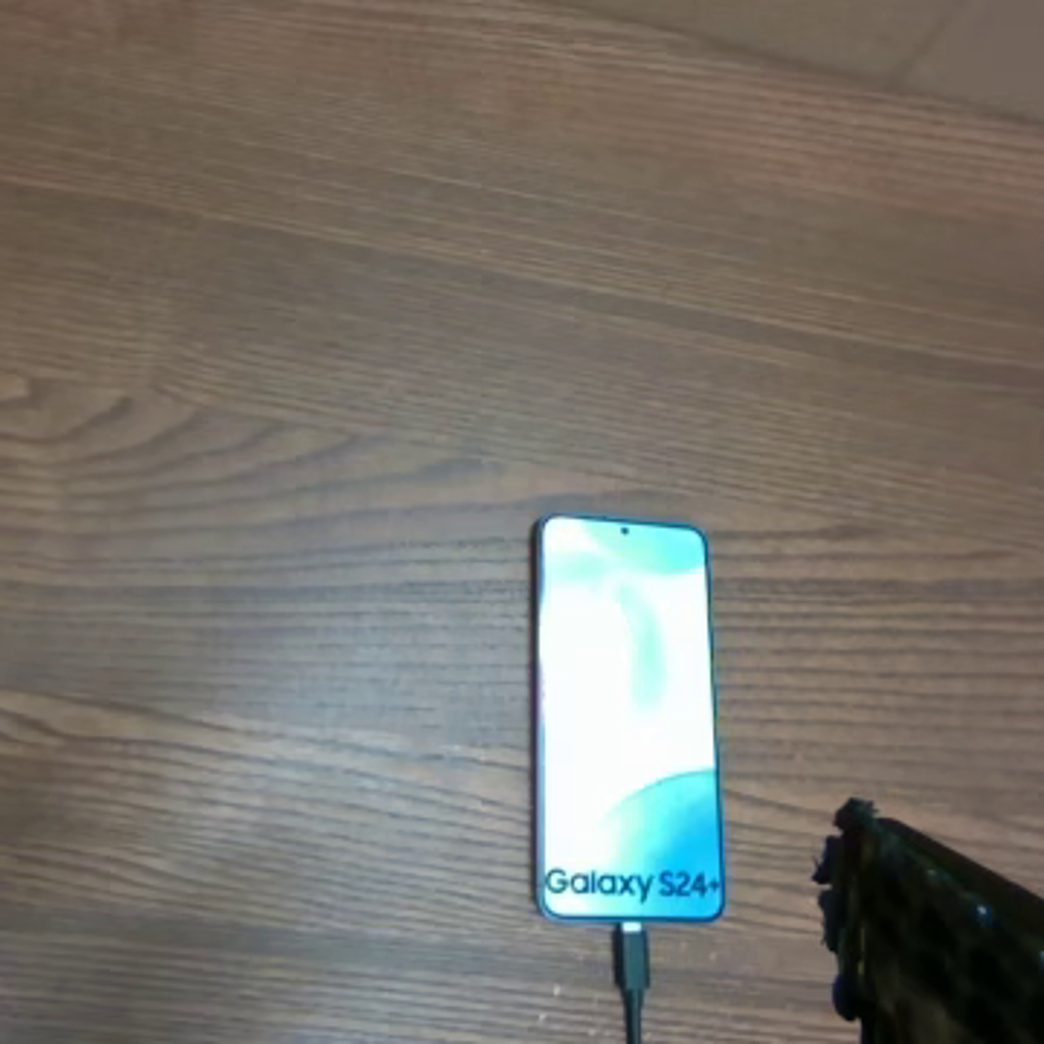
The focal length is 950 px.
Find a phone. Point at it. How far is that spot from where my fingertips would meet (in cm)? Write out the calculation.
Where the fingertips would meet: at (381, 857), depth ~ 9.5 cm
Phone: at (630, 793), depth ~ 36.5 cm
Ahead = object depth - fingertip depth = 36.5 - 9.5 = 27.0 cm
Right of the fingertips ~ 9.4 cm
Down from the fingertips ~ 7.1 cm
Total distance = sqrt(ahead**2 + right**2 + down**2) = sqrt(27.0**2 + 9.4**2 + 7.1**2) = 29.5 cm
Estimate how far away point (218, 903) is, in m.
0.335
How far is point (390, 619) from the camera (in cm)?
37.5
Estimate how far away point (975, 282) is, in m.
0.478
